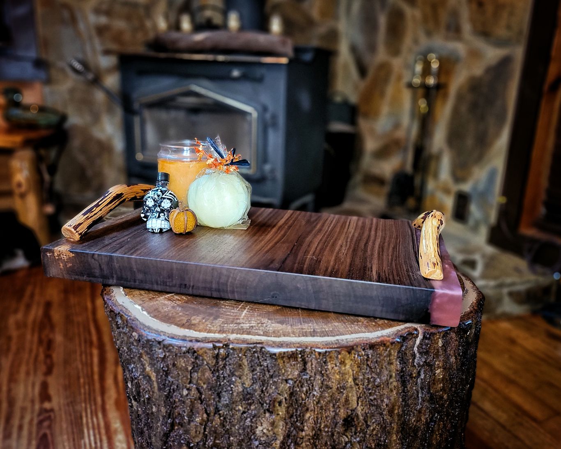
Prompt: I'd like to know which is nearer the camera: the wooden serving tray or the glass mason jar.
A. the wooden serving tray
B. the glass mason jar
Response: A.

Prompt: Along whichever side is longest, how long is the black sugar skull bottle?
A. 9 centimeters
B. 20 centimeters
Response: A.

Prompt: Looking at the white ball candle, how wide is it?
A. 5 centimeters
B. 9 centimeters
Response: B.

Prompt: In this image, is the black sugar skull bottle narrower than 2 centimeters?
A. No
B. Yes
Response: A.

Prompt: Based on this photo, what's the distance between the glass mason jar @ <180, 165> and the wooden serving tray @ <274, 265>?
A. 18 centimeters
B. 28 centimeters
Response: B.

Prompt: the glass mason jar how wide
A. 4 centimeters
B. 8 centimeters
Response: B.

